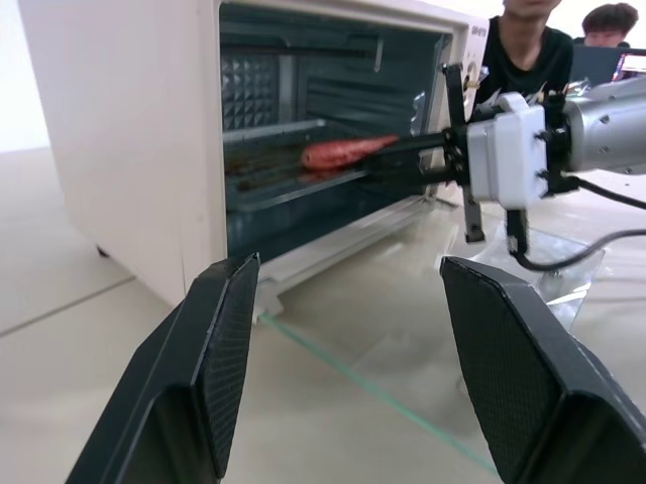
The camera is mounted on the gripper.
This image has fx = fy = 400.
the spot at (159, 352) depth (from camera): 6 cm
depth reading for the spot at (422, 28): 29 cm
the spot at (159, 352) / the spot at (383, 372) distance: 18 cm
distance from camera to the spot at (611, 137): 23 cm
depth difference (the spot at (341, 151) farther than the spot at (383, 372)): 6 cm
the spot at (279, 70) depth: 45 cm
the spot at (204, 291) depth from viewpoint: 7 cm
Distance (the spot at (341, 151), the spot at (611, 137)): 17 cm
